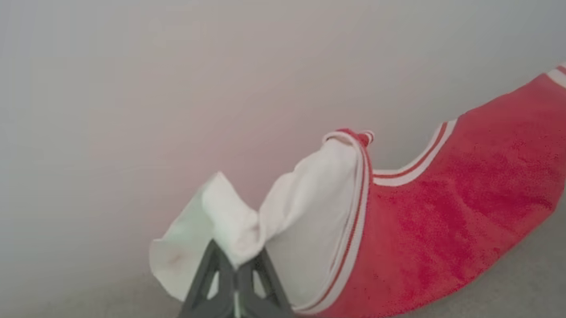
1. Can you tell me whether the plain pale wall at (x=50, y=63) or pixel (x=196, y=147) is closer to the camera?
plain pale wall at (x=50, y=63)
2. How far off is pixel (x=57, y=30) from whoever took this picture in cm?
24.5
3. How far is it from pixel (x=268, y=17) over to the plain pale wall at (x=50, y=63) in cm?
15.7
